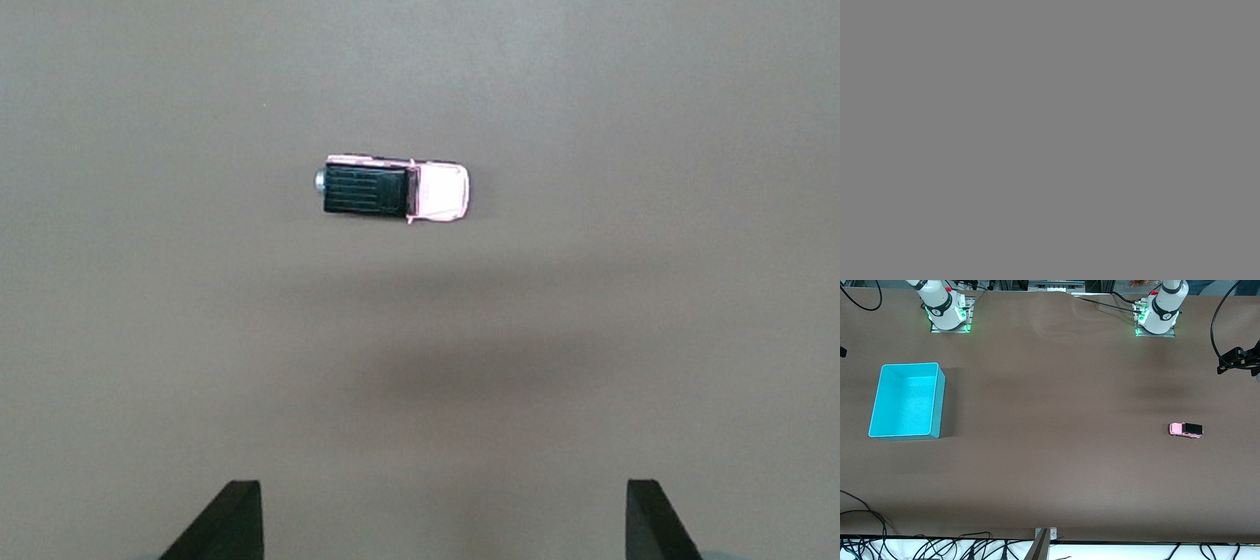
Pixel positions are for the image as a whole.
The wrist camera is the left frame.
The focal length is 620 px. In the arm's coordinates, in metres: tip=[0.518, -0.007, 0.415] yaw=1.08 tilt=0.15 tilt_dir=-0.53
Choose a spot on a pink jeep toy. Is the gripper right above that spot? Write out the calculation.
Pink jeep toy: pixel (394, 190)
Spot straight below the gripper: (476, 216)
Offset right in the picture ≈ -0.067 m
Offset up in the picture ≈ 0.031 m
Picture right, in the arm's axes = (cos(yaw), sin(yaw)) = (cos(1.08), sin(1.08)) = (0.471, 0.882)
Picture up, in the arm's axes = (-sin(yaw), cos(yaw)) = (-0.882, 0.471)
Move = offset right * picture right + offset up * picture up = -0.067 * (0.471, 0.882) + 0.031 * (-0.882, 0.471) = (-0.059, -0.044) m
New position = tip + move = (0.518, -0.007) + (-0.059, -0.044) = (0.459, -0.051) m
Distance to move = sqrt((-0.059)^2 + (-0.044)^2) = 0.074 m
Lined up (within 0.02 m)? 0.074 >= 0.02, so no
